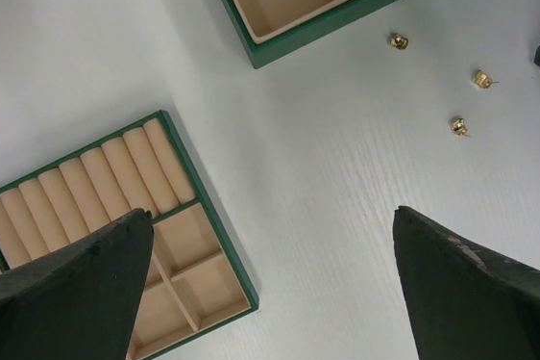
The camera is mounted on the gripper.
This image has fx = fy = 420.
<question>Is the gold stud located at 398,41 lost if only the left half of the frame is kept?</question>
<answer>yes</answer>
<question>Suppose two grippers wait at opposite side edges of the image. Which one, right or left, has the longer reach to the gold stud located at 398,41?</question>
<answer>left</answer>
